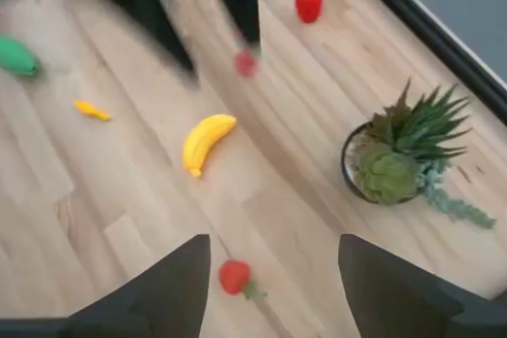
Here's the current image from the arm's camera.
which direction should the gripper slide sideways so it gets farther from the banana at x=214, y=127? Right
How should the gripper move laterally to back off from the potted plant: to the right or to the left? Left
